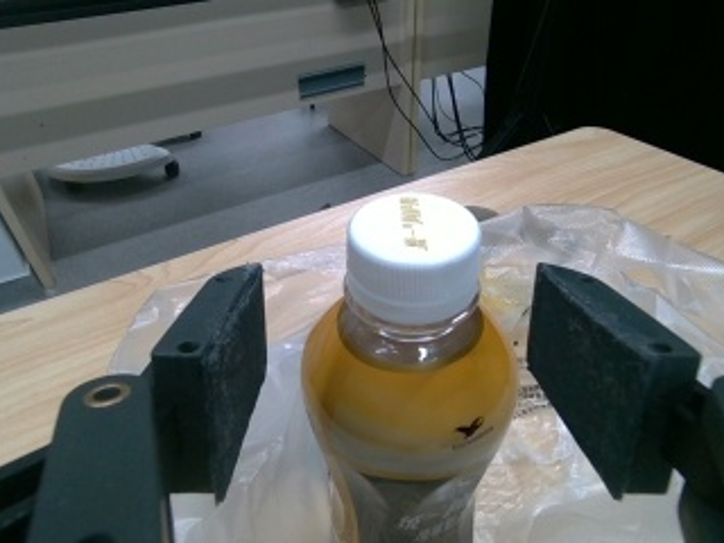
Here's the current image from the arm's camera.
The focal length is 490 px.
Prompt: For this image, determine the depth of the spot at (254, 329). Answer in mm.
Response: Approx. 94 mm

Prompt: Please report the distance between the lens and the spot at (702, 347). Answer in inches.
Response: Approx. 9.5 in

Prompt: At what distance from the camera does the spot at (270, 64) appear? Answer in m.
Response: Approx. 1.293 m

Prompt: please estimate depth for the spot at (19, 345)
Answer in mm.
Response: Approx. 311 mm

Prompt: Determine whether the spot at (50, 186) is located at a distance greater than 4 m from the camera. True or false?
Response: False

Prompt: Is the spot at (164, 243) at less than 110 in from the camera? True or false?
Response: True

